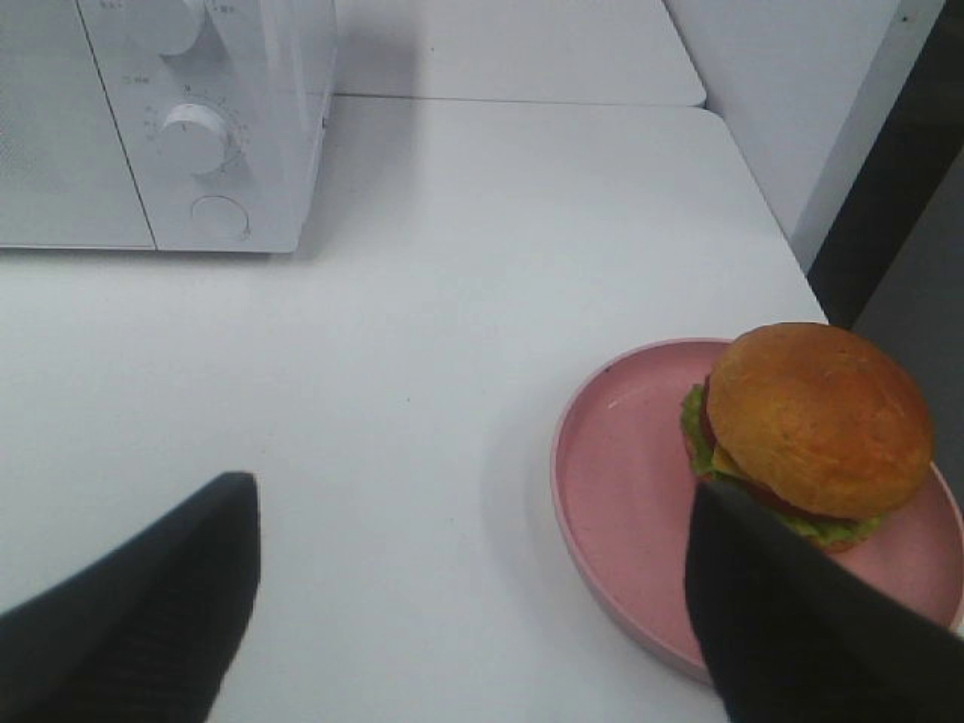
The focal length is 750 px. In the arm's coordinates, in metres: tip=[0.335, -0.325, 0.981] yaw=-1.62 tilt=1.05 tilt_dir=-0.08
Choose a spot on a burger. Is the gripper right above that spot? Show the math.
Burger: at (817, 417)
Spot straight below the gripper: below the image
Error right in the image ≈ 0.154 m
Error up in the image ≈ 0.122 m
Image right, in the arm's axes = (cos(yaw), sin(yaw)) = (cos(-1.62), sin(-1.62)) = (-0.049, -0.999)
Image up, in the arm's axes = (-sin(yaw), cos(yaw)) = (0.999, -0.049)
Move = error right × image right + error up × image up = 0.154 × (-0.049, -0.999) + 0.122 × (0.999, -0.049) = (0.114, -0.160) m
New position = tip + move = (0.335, -0.325) + (0.114, -0.160) = (0.449, -0.485) m
Length of the move = √(0.114² + (-0.160)²) = 0.196 m
Lined up (within 0.02 m)? 0.196 ≥ 0.02, so no
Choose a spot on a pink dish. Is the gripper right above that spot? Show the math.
Pink dish: at (621, 472)
Spot straight below the gripper: below the image
Error right in the image ≈ 0.096 m
Error up in the image ≈ 0.147 m
Image right, in the arm's axes = (cos(yaw), sin(yaw)) = (cos(-1.62), sin(-1.62)) = (-0.049, -0.999)
Image up, in the arm's axes = (-sin(yaw), cos(yaw)) = (0.999, -0.049)
Move = error right × image right + error up × image up = 0.096 × (-0.049, -0.999) + 0.147 × (0.999, -0.049) = (0.142, -0.103) m
New position = tip + move = (0.335, -0.325) + (0.142, -0.103) = (0.477, -0.428) m
Length of the move = √(0.142² + (-0.103)²) = 0.175 m
Lined up (within 0.02 m)? 0.175 ≥ 0.02, so no
